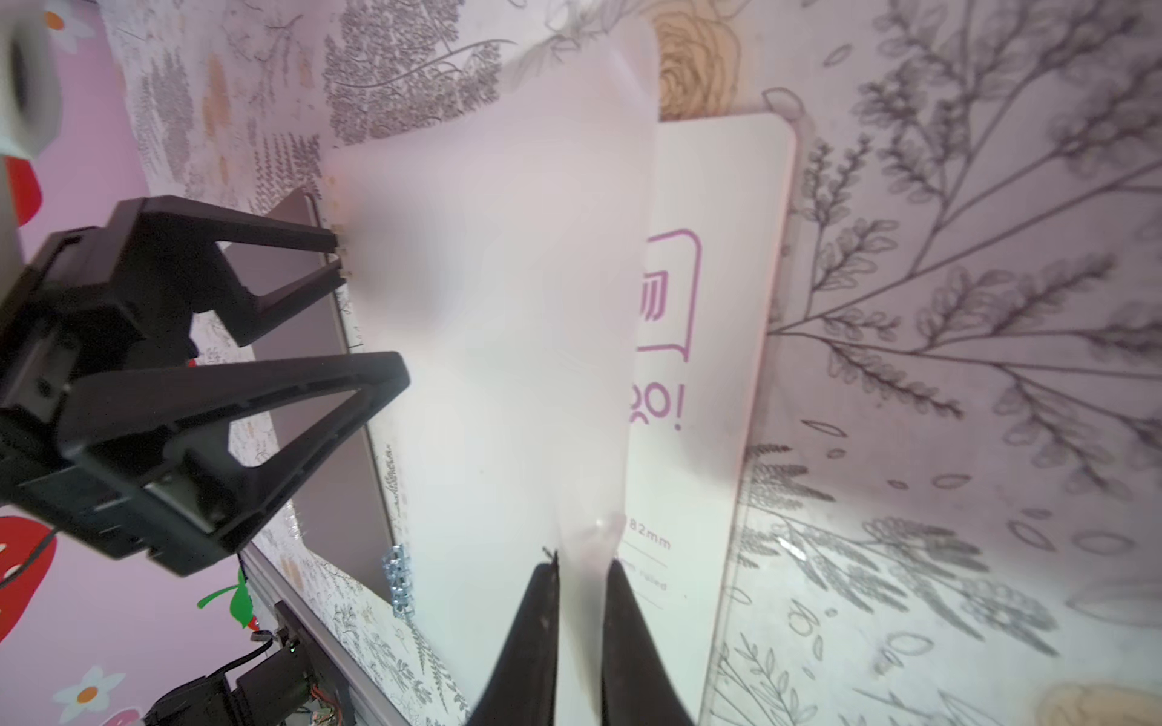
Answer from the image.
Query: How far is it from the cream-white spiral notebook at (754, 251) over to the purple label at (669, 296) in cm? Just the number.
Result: 2.5
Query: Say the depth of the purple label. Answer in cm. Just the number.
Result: 11.5
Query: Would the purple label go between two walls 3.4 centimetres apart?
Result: yes
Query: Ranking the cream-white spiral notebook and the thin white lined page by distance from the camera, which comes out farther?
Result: thin white lined page
